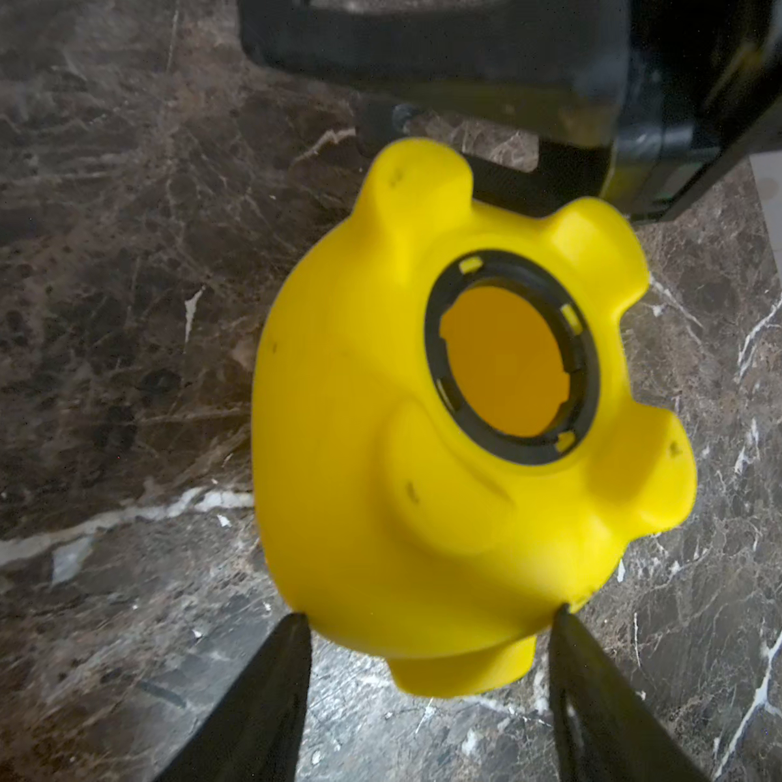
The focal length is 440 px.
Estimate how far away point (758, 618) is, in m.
0.305
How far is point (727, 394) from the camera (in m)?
0.301
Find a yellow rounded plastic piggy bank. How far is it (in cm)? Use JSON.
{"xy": [464, 465], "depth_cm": 7.8}
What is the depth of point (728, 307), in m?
0.308
